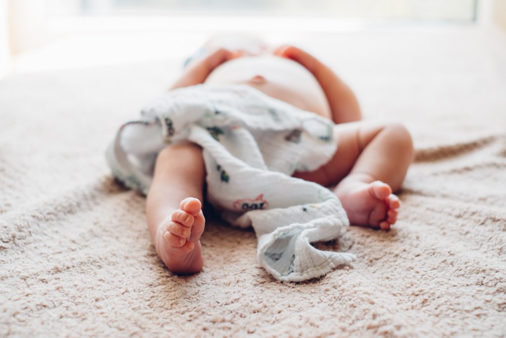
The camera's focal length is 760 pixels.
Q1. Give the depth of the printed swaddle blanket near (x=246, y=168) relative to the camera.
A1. About 77.9 cm

